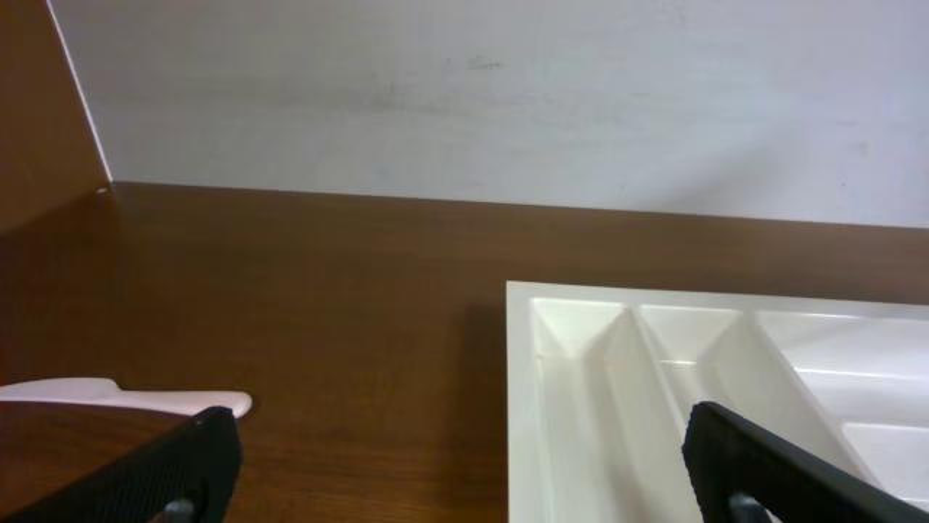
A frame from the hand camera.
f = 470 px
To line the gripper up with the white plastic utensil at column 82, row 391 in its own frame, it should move 264 millimetres left and 148 millimetres down.
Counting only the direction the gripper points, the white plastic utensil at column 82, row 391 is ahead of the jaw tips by 177 millimetres.
